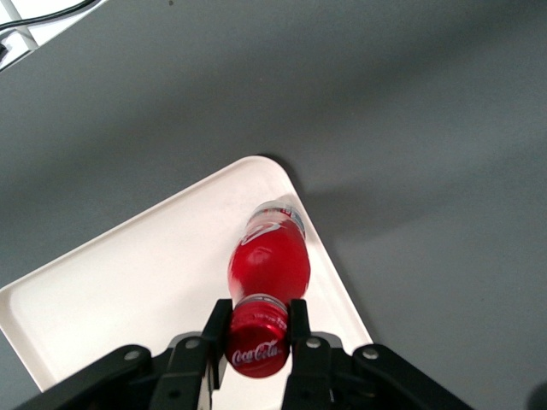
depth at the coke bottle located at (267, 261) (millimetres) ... 184
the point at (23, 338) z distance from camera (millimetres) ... 369
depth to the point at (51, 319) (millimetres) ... 365
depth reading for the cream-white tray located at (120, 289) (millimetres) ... 352
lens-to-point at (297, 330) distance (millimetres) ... 120
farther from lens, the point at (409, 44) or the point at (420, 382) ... point at (409, 44)
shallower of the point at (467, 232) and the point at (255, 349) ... point at (255, 349)
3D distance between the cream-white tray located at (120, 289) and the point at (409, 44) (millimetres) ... 375
